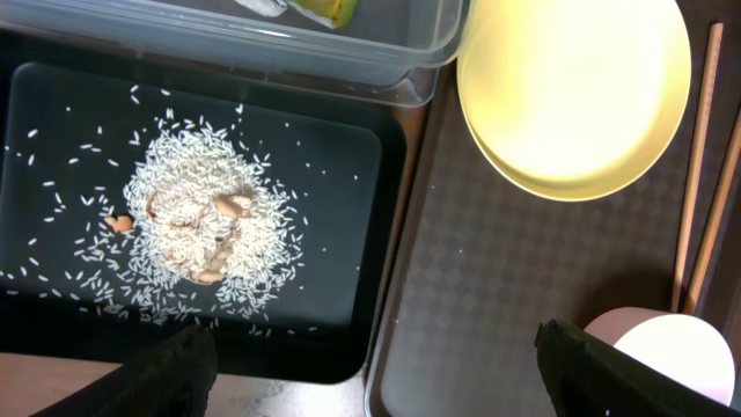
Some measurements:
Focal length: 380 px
In my own camera frame, to point at the black tray at (58, 75) I have to go up.
For alignment with the black tray at (58, 75), the direction of travel is left.
For the fingertips to be even with the black tray at (58, 75), the arm must advance 18.7cm.
